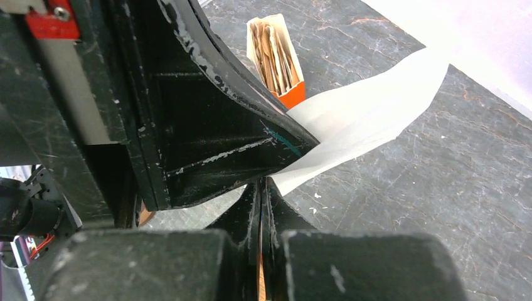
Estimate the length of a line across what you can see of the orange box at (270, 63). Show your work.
True span ≈ 6.2 cm
Edges: (256, 68), (296, 55)
Span in pixels = sqrt((296 - 256)^2 + (68 - 55)^2) = 42 px
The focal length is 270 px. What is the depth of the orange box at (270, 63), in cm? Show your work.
Distance = focal length * true span / span in pixels = 270 * 6.2 / 42 = 39.9 cm
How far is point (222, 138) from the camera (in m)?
0.11
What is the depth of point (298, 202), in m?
0.45
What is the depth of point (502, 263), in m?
0.38
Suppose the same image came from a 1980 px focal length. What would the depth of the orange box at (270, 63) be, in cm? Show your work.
Distance = focal length * true span / span in pixels = 1980 * 6.2 / 42 = 292.3 cm
